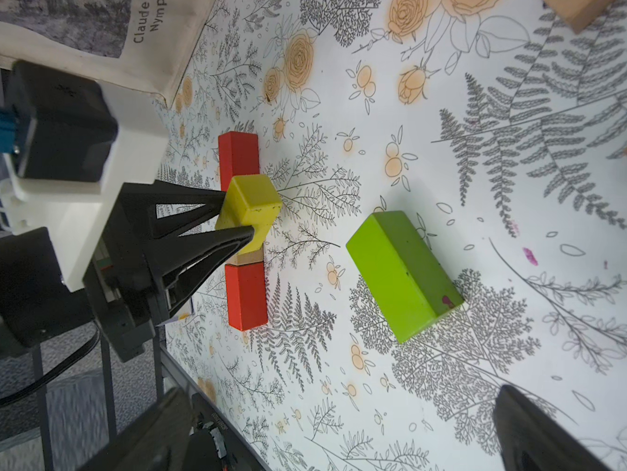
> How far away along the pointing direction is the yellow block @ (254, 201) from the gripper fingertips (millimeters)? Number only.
150
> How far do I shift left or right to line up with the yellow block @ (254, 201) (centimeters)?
6.3 to the left
